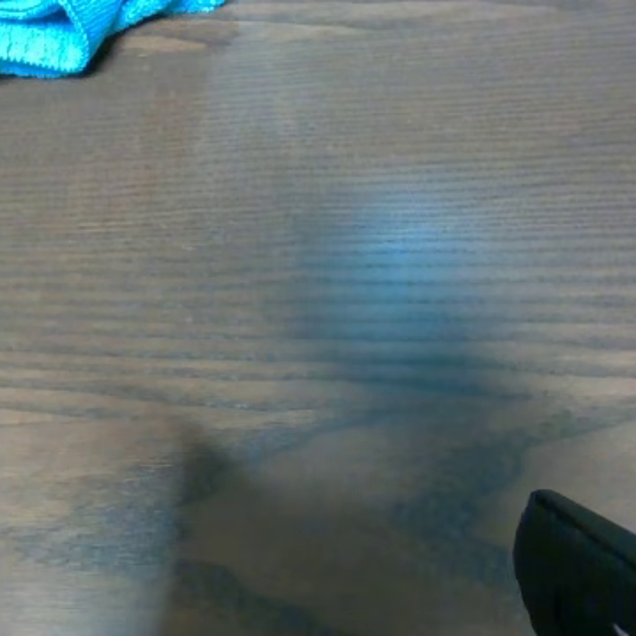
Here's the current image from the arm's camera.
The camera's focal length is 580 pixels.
For the gripper to line up with the cloth at (32, 37), what vertical move in the gripper's own frame is needed, in mm? Shift 73 millimeters up to line up.
For this image, determine the depth of the cloth at (32, 37). Give it in mm. 255 millimeters.
hmm, the cloth at (32, 37)... left of my hand or right? Left, I think.
